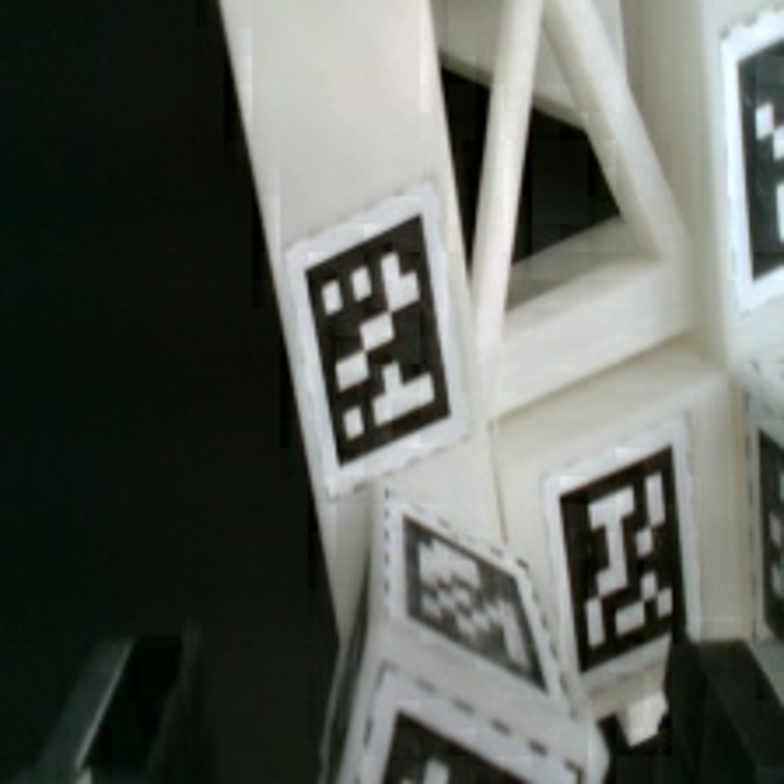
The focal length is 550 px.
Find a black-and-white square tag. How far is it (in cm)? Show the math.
Pixel: (372, 292)
Edges: (307, 350), (452, 329)
Size in pixels = √((452 − 307)² + (350 − 329)²) = 147 px
Real size ≈ 2.4 cm
Distance from the camera = focal length × real size ÷ size in pixels = 550 × 2.4 ÷ 147 = 9.0 cm
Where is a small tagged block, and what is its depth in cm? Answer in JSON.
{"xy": [449, 670], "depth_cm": 6.5}
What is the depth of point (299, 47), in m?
0.083
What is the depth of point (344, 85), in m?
0.084
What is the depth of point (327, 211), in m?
0.086
